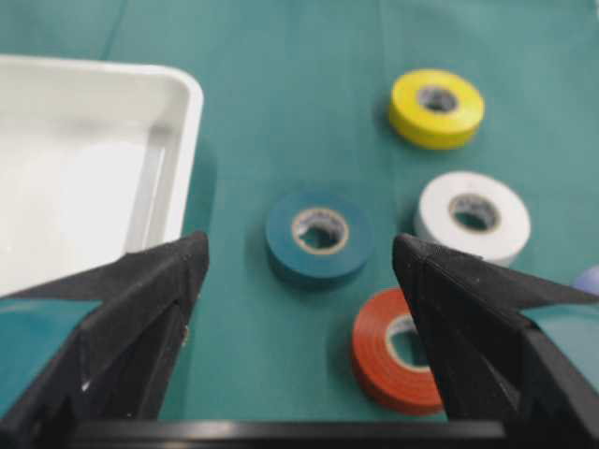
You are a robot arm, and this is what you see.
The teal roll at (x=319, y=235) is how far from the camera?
15.8 inches

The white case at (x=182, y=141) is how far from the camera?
15.1 inches

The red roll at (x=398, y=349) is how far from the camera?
13.9 inches

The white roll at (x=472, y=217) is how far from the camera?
16.7 inches

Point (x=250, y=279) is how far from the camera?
14.7 inches

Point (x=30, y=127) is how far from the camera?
17.3 inches

